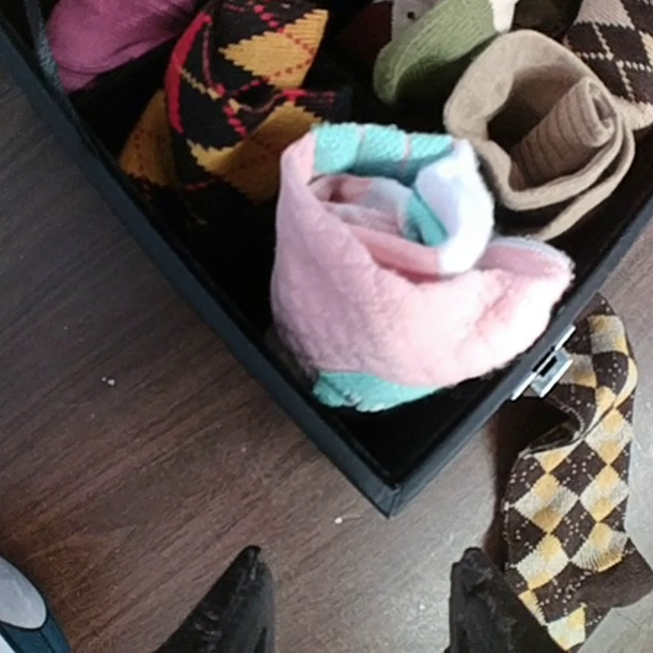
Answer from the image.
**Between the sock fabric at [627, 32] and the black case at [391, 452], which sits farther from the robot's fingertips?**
sock fabric

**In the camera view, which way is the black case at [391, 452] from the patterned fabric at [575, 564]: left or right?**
left

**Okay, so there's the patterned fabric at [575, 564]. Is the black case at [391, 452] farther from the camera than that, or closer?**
closer

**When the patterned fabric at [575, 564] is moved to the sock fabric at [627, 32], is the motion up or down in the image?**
up

